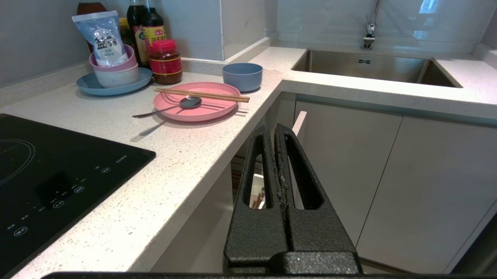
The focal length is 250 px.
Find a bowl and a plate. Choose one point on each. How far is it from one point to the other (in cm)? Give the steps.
Bowl: pixel (249, 80), depth ≈ 67.5 cm
Plate: pixel (88, 84), depth ≈ 67.7 cm
Difference in the image plane ≈ 43.5 cm
Depth difference = 67.7 - 67.5 = 0.2 cm
Distance = √(difference in the image plane² + depth difference²) = √(43.5² + 0.2²) = 43.5 cm
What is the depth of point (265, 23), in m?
1.082
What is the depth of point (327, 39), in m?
1.235
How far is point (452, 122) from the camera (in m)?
0.695
